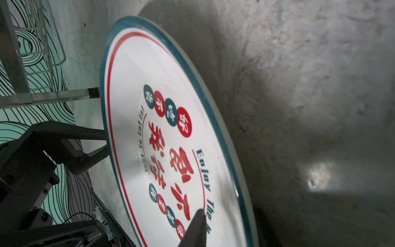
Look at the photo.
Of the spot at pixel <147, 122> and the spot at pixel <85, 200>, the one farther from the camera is the spot at pixel <85, 200>.
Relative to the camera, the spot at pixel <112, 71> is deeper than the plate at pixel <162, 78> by forty-four millimetres.
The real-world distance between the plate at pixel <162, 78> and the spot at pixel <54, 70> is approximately seven hundred sixty-four millimetres.
